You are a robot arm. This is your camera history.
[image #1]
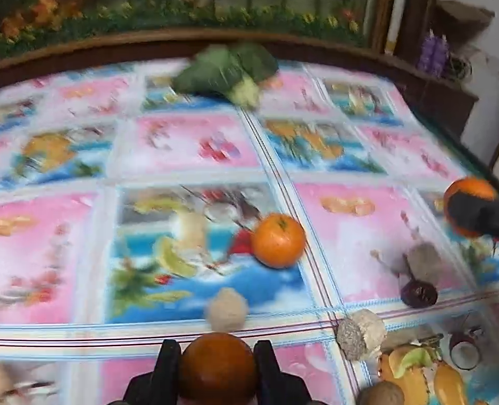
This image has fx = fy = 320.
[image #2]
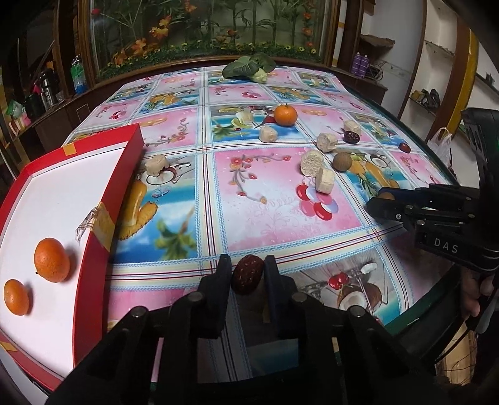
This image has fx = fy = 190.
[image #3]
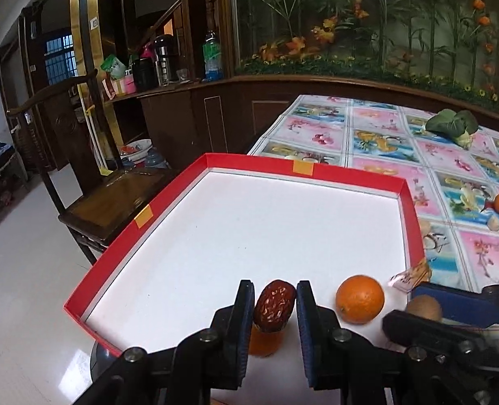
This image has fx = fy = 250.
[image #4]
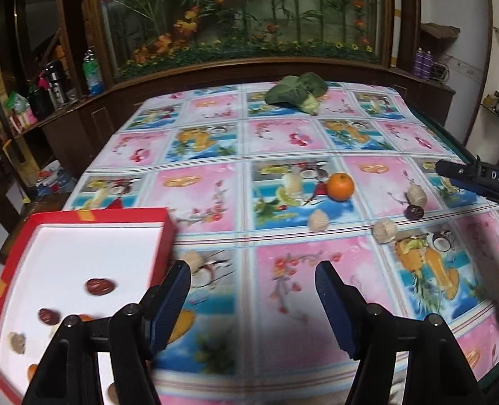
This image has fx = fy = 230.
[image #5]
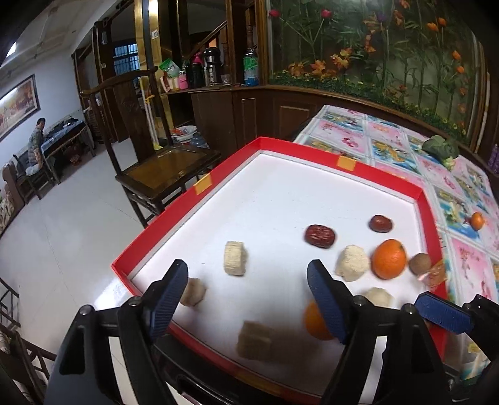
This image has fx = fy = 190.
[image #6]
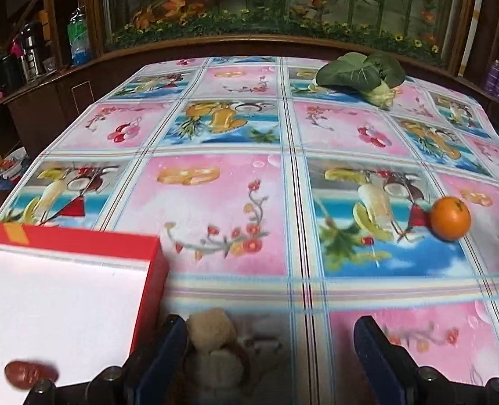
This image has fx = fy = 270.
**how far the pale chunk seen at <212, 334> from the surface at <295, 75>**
roughly 17.5 in

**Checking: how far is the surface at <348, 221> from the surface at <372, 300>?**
roughly 2.5 in

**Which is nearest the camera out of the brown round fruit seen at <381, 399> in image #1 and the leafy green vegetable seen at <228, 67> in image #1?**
the brown round fruit

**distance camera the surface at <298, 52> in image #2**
roughly 40.9 in

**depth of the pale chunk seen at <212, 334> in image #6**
roughly 4.6 in

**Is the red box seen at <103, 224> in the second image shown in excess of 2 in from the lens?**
yep

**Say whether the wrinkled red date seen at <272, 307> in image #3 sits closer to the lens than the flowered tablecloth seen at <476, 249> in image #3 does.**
yep

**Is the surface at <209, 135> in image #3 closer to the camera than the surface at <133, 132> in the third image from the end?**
nope

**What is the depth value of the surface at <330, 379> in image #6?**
roughly 4.1 in

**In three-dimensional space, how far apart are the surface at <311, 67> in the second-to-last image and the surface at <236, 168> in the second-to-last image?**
roughly 51.8 in

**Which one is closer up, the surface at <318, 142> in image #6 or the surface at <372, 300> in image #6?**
the surface at <372, 300> in image #6

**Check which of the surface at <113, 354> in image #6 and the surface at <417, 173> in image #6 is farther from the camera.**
the surface at <417, 173> in image #6

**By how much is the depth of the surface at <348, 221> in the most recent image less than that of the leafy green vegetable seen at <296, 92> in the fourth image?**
10.1 in

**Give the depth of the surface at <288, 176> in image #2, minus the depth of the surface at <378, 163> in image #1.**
-6.1 in

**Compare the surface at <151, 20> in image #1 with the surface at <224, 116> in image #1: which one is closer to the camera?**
the surface at <224, 116> in image #1

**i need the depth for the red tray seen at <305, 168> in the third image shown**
roughly 11.6 in

